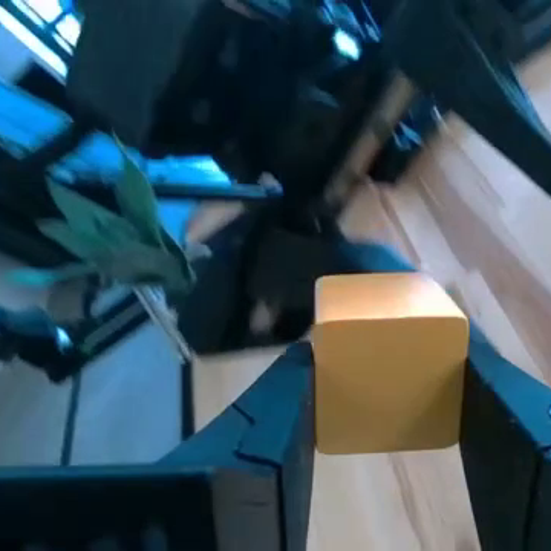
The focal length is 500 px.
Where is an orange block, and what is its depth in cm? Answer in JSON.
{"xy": [391, 365], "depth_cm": 9.6}
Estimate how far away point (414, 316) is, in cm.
9.4
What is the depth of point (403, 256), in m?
0.534
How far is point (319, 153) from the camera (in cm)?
17.2
